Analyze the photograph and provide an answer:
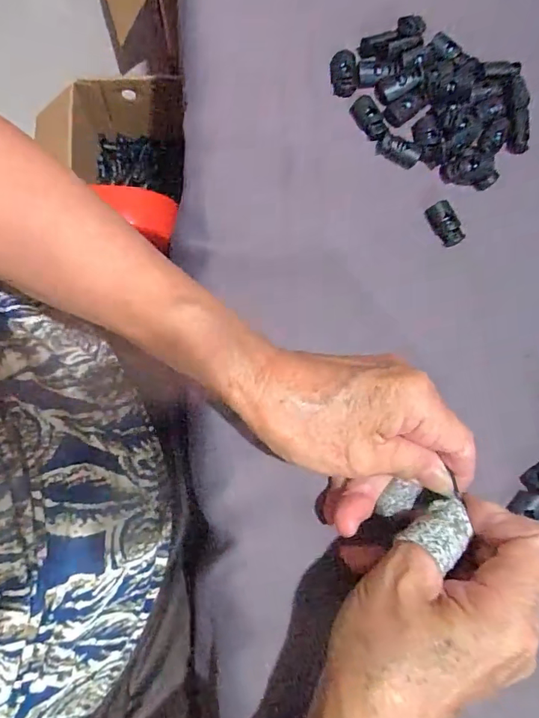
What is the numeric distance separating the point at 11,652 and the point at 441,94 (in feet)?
1.282

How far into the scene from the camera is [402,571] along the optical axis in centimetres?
20.1

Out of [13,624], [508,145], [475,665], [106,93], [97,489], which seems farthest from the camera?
[106,93]

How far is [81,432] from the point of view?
0.264m

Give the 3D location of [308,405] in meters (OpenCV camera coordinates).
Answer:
(0.017, 0.020, 0.206)

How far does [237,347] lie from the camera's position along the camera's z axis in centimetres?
21.4

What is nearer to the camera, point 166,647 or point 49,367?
point 49,367

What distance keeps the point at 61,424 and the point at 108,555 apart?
0.075 metres

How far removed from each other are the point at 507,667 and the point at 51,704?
0.735 ft

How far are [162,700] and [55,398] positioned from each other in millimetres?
220

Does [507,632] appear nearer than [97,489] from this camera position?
Yes

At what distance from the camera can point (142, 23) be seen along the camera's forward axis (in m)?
0.883

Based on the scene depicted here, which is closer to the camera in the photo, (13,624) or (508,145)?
(13,624)

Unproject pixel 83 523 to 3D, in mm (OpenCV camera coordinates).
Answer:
(-96, 85, 243)

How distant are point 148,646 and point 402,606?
0.734ft

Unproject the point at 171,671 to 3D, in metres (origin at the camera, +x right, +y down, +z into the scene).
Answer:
(-0.068, 0.217, 0.326)

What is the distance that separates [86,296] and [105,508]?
11.7 cm

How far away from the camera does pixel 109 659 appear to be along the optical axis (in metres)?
0.273

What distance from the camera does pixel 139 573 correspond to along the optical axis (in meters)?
0.280

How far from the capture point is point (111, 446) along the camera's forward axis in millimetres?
279

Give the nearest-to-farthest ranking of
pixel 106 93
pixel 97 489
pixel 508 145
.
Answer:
pixel 97 489
pixel 508 145
pixel 106 93

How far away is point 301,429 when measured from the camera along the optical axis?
206 mm

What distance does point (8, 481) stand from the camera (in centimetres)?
21.4
